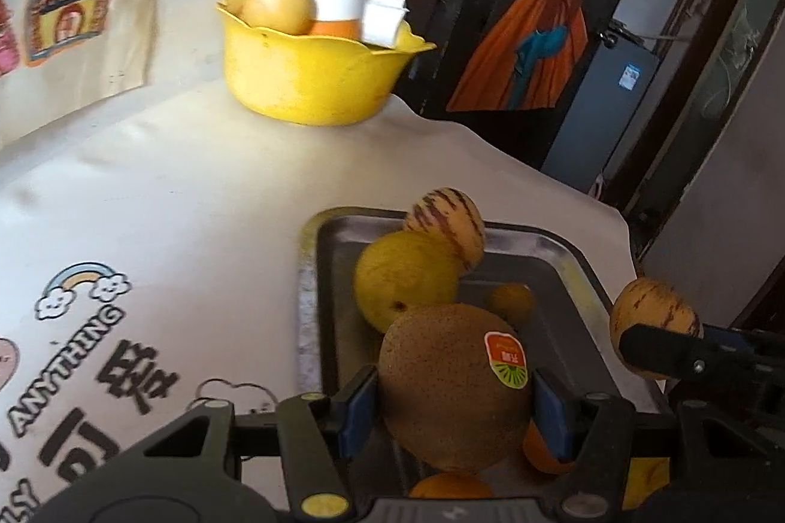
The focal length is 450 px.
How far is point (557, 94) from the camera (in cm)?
125.5
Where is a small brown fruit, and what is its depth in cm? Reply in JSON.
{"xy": [511, 301], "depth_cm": 26.1}
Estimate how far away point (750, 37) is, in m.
1.66
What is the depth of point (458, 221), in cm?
25.9
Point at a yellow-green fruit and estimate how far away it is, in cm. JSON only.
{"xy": [403, 277], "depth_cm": 20.7}
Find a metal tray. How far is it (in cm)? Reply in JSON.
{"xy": [562, 268], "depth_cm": 33.3}
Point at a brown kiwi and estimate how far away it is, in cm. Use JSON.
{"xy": [451, 382], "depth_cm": 12.8}
